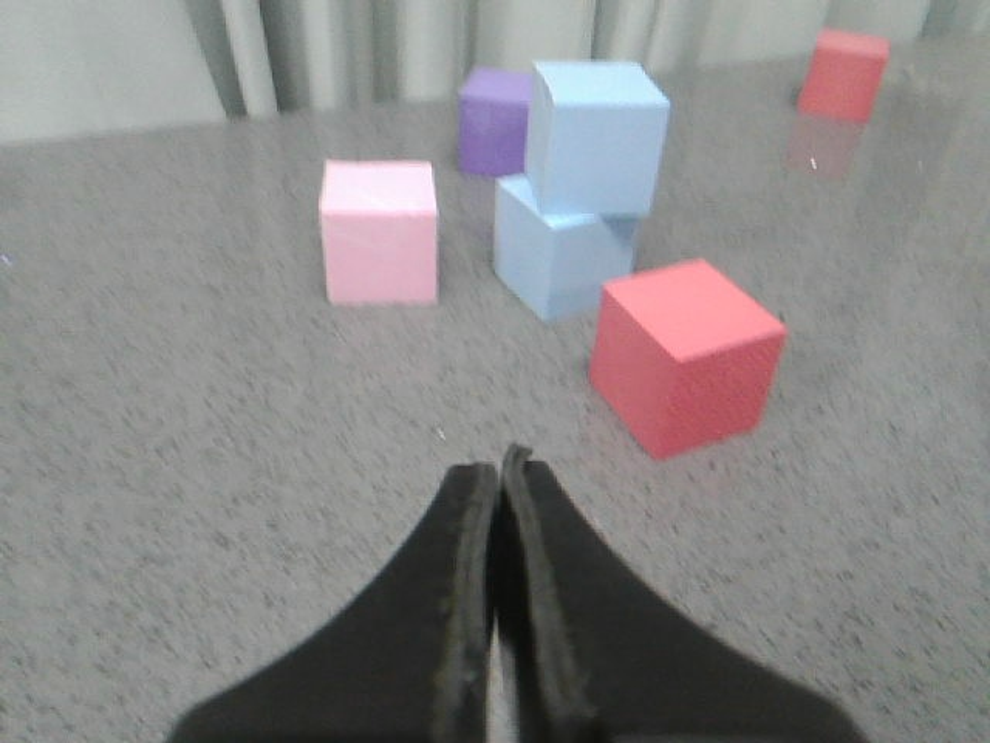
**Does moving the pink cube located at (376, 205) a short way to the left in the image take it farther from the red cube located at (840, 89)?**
Yes.

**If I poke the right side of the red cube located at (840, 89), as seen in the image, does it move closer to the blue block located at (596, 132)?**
Yes.

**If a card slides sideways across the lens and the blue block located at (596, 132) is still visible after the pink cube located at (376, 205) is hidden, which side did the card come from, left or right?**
Left.

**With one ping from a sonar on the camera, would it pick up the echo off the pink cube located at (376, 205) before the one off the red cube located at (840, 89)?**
Yes.

